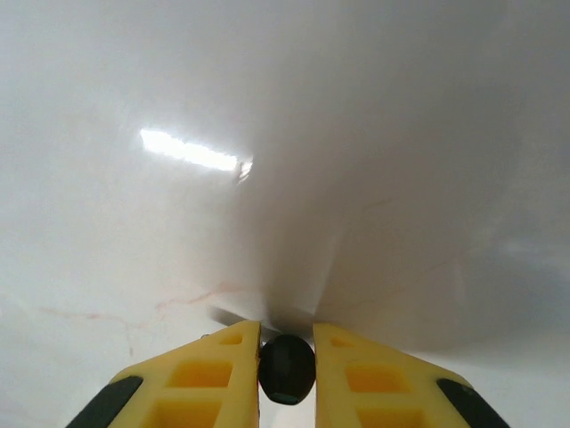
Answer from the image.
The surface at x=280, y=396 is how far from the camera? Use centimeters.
8.7
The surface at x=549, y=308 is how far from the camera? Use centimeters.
7.2
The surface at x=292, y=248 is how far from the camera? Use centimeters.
7.9
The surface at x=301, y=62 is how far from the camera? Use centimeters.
5.5
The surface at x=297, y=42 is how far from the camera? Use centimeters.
5.3
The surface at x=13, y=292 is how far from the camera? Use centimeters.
12.4
